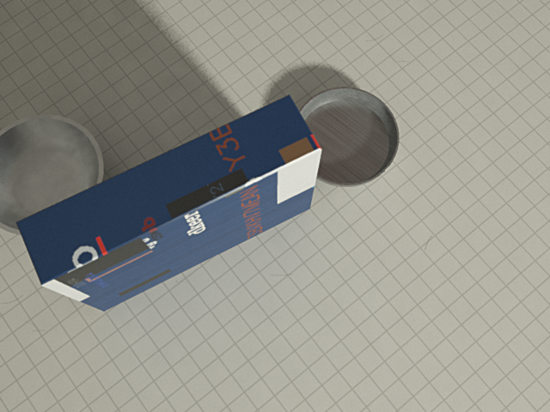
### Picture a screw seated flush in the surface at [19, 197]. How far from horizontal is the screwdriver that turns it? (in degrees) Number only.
83

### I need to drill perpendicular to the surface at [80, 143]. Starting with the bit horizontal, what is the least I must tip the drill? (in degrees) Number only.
42

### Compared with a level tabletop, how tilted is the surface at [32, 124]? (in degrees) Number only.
58

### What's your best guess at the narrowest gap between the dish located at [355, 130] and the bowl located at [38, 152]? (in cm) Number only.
12.2

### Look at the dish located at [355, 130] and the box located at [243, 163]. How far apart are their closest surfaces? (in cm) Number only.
0.7

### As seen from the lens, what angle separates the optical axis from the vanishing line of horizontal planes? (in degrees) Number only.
73

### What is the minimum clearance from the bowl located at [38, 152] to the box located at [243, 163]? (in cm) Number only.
2.0

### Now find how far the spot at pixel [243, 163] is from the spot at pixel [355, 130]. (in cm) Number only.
13.6

